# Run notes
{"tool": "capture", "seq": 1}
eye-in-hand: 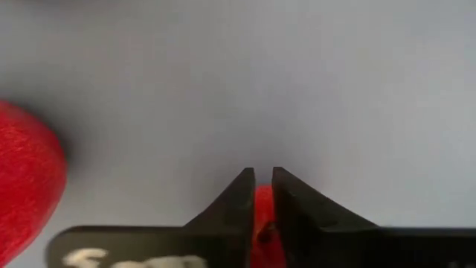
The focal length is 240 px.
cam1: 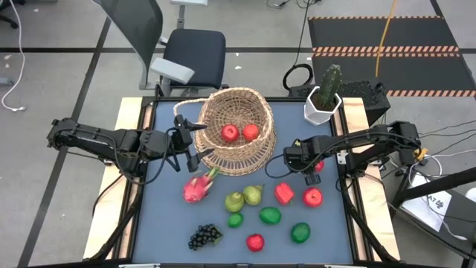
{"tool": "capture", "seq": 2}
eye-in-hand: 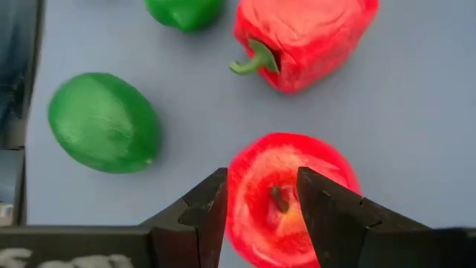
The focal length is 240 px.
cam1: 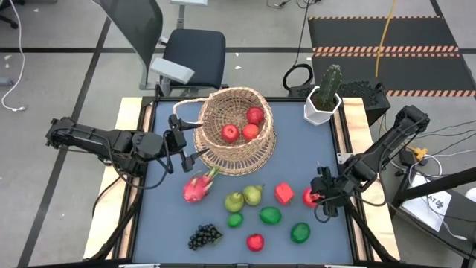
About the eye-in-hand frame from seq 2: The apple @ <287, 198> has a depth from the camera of 0.120 m.
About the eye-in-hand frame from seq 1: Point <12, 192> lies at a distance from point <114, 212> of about 0.071 m.
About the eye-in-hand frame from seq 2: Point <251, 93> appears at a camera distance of 0.197 m.
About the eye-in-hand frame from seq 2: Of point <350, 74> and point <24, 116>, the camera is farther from point <24, 116>.
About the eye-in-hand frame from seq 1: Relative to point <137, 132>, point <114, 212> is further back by 0.021 m.
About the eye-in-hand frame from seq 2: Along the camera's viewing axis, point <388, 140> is 0.173 m out.
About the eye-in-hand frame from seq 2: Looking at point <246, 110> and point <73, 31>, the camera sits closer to point <246, 110>.
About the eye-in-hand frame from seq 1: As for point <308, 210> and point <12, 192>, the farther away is point <12, 192>.
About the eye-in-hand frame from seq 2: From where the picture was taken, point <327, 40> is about 0.131 m away.
